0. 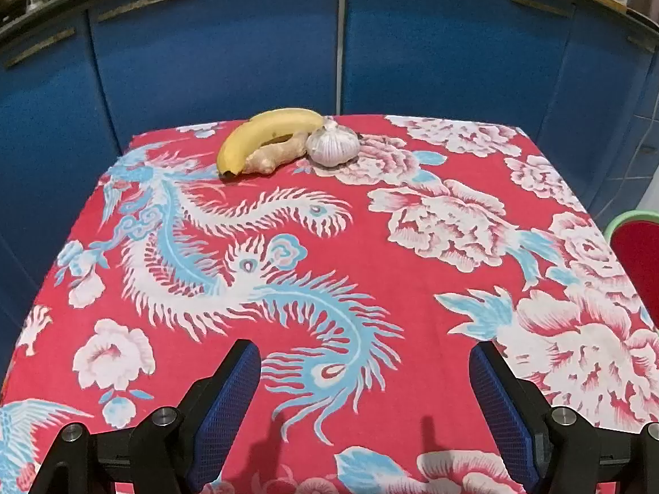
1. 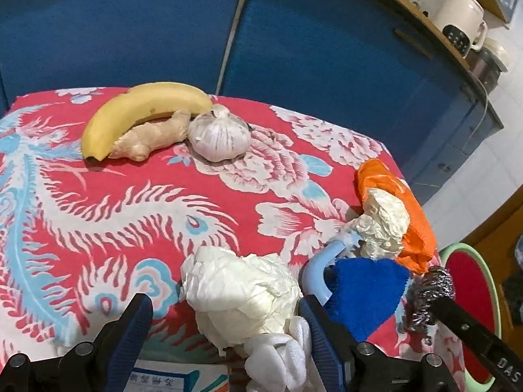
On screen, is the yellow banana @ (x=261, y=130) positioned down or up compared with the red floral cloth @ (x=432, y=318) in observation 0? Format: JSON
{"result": "up"}
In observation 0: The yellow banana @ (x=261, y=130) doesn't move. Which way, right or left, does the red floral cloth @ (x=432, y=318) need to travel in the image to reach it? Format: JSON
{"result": "left"}
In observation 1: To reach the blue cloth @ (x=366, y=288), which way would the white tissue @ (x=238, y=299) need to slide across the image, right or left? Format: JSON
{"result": "right"}
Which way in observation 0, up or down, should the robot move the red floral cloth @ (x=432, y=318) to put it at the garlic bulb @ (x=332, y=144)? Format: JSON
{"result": "up"}
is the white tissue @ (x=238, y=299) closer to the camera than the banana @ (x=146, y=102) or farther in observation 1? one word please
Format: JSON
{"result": "closer"}
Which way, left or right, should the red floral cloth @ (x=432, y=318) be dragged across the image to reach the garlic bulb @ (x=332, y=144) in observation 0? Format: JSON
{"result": "left"}
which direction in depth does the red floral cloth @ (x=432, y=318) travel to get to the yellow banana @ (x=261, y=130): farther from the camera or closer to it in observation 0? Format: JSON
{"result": "farther"}
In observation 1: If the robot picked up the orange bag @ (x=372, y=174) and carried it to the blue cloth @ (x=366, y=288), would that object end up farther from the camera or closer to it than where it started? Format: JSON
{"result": "closer"}
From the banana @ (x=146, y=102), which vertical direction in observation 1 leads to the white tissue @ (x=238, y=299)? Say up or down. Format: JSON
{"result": "down"}
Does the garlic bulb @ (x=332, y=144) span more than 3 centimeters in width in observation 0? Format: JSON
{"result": true}
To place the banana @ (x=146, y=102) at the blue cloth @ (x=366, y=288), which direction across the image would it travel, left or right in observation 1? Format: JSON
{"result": "right"}
